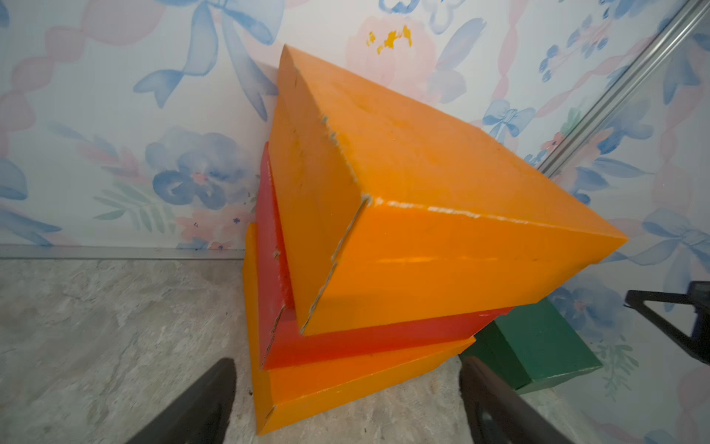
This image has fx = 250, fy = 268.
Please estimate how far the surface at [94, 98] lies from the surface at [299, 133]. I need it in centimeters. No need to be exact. Around 29 cm
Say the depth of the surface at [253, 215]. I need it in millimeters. Around 475 mm
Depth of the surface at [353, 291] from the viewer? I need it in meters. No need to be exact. Around 0.15 m
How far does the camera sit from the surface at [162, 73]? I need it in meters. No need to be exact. Around 0.30 m
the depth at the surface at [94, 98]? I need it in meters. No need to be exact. Around 0.29 m
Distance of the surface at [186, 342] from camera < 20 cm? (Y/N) N
